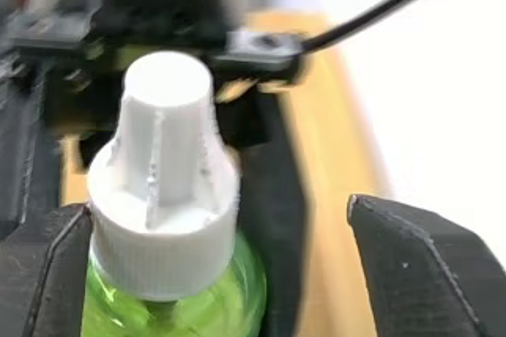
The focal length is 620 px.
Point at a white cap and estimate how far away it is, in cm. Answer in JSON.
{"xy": [163, 181], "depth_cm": 10.2}
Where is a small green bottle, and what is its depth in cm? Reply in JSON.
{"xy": [177, 284], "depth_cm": 11.0}
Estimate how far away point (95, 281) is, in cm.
11.7
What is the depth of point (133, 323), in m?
0.117
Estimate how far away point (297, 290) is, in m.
0.136
